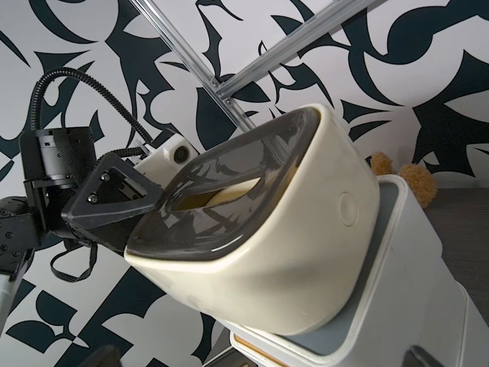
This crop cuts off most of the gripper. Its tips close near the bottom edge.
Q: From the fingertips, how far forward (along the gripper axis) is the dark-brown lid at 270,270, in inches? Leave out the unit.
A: 1.6
